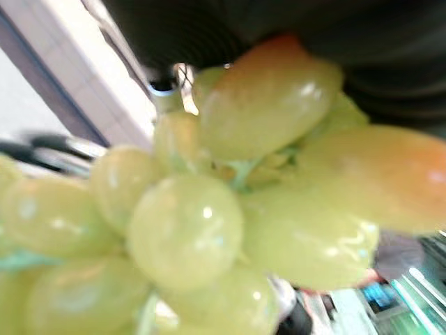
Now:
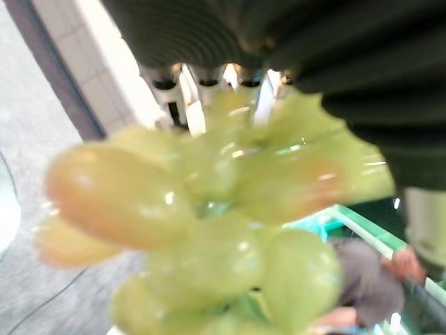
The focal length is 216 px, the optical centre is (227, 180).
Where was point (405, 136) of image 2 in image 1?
on the gripper
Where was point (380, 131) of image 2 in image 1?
on the gripper
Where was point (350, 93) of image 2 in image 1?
on the gripper
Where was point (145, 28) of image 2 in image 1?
on the gripper
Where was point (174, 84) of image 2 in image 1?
on the gripper
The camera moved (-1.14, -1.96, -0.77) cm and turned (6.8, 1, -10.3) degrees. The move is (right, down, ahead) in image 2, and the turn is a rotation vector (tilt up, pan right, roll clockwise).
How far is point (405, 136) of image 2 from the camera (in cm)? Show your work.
In image 1: it moves with the camera, so can't triangulate
Depth ≈ 5.7 cm
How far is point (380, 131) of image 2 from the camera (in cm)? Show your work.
In image 1: it moves with the camera, so can't triangulate
Depth ≈ 6.4 cm
